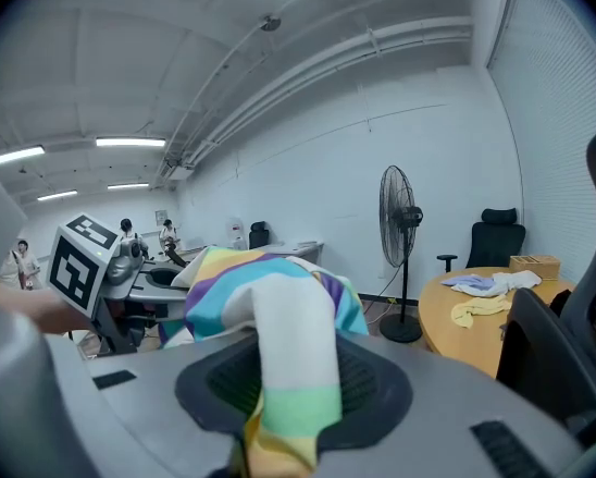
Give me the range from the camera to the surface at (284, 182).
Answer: 2340 mm
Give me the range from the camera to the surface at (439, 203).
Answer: 1275 mm
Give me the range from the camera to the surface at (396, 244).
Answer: 1229 mm
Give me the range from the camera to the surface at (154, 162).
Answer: 3471 mm
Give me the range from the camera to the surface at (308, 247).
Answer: 1899 mm
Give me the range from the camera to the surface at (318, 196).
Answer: 2070 mm
